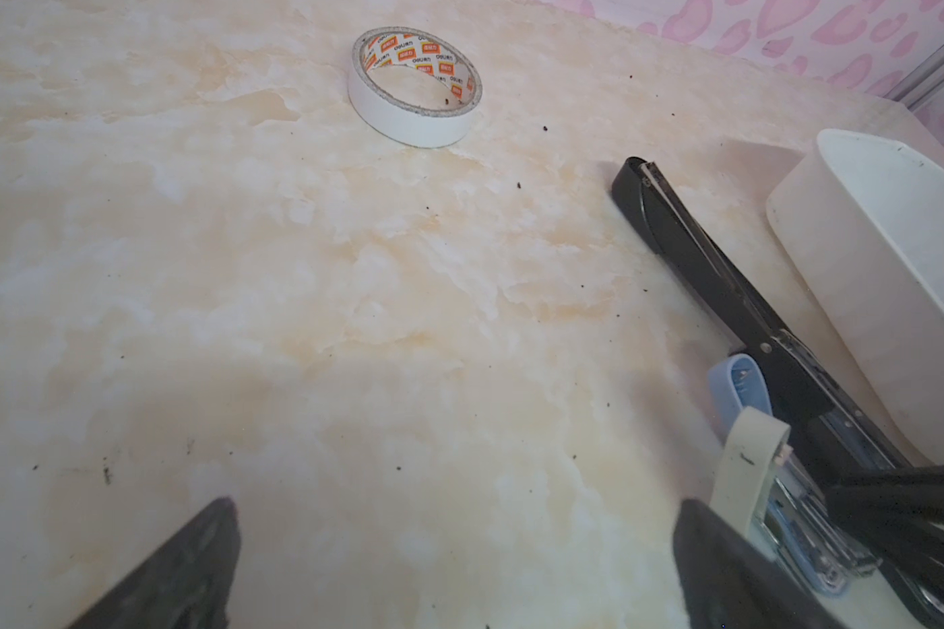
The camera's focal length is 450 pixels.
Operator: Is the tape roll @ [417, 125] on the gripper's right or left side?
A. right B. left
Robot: B
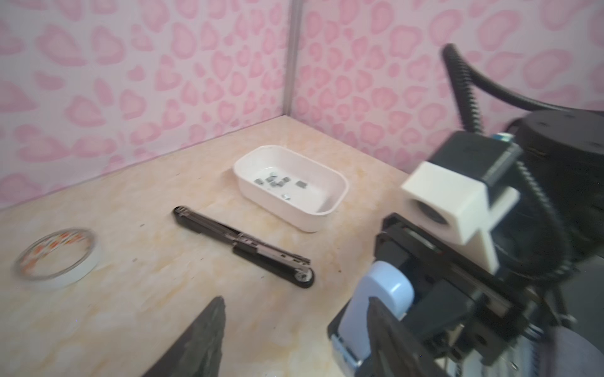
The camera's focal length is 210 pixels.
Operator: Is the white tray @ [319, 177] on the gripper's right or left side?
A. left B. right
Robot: B
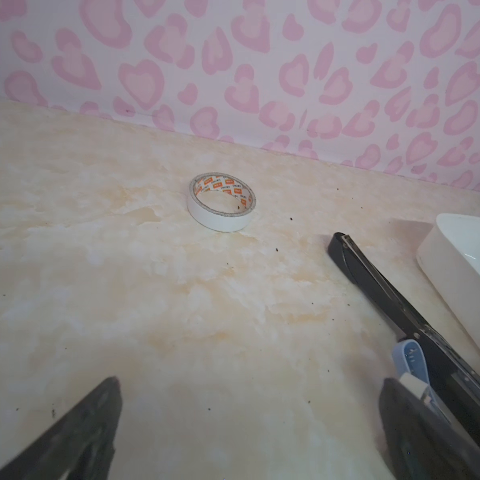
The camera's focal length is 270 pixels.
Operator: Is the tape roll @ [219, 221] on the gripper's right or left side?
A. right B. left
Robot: B
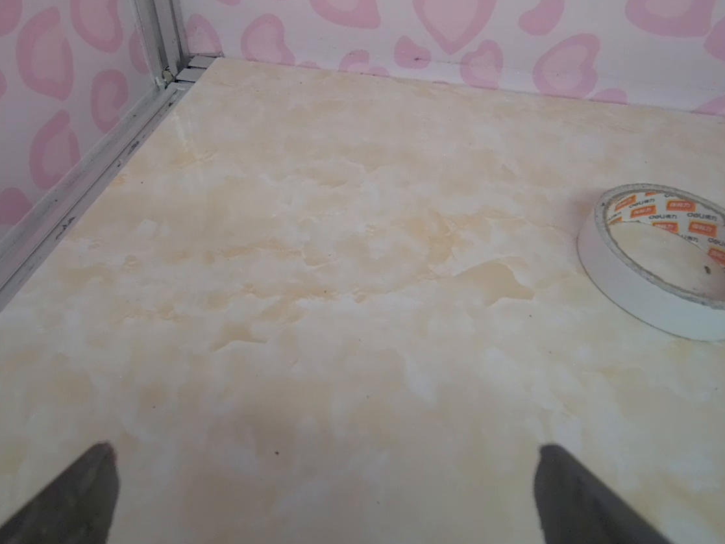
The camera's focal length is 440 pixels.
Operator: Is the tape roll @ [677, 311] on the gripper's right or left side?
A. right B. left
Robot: A
